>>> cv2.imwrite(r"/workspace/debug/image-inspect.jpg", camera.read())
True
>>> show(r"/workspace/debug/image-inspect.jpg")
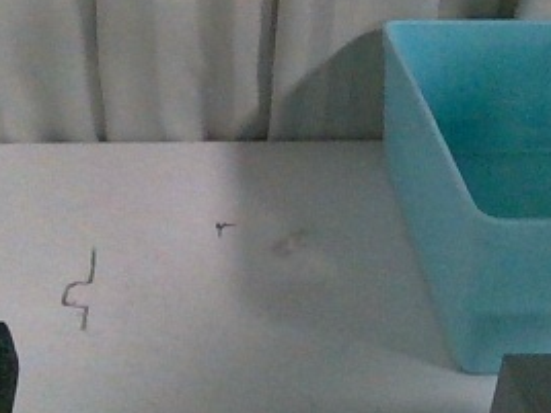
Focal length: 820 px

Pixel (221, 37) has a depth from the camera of 562 mm.
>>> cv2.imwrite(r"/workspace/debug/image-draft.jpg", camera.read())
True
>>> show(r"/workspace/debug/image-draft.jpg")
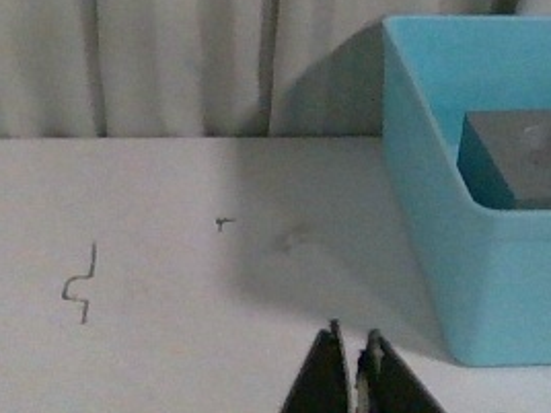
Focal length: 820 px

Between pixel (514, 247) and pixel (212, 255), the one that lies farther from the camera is pixel (212, 255).
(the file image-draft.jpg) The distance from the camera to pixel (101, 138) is 613 mm.
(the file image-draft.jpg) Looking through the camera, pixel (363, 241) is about 517 mm away.
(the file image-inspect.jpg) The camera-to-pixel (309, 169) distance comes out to 587 mm.
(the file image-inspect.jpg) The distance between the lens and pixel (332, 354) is 438 mm.
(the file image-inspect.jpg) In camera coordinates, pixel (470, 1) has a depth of 568 mm.
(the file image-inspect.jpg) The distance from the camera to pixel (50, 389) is 412 mm.
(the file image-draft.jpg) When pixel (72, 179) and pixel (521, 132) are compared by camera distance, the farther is pixel (72, 179).
